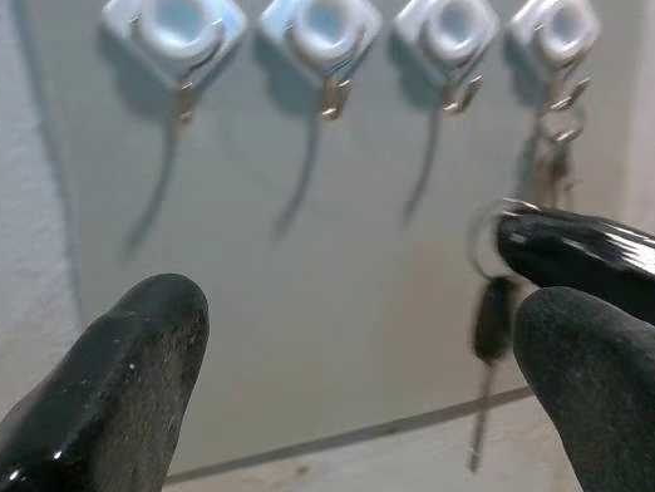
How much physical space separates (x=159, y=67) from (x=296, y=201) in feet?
0.25

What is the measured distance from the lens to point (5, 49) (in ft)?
0.61

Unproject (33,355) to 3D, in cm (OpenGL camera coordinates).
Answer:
(-12.2, -4.5, -21.1)

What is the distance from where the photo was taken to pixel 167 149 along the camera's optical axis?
21.0 centimetres

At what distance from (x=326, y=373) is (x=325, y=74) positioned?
0.14 meters

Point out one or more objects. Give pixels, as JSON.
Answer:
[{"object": "key ring", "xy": [489, 239]}]

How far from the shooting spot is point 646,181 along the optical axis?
0.981 ft

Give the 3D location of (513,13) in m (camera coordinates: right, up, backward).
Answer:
(0.088, 0.110, -0.246)

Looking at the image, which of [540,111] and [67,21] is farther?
[540,111]

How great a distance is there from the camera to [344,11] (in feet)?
0.71

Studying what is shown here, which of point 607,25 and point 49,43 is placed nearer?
point 49,43

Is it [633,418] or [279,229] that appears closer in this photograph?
[633,418]

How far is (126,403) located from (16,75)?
175mm

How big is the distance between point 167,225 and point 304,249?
0.06 meters

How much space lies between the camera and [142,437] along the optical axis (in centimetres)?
7.0

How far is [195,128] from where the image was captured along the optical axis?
0.21m

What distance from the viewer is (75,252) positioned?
208mm

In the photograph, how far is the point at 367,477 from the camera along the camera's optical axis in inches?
11.02
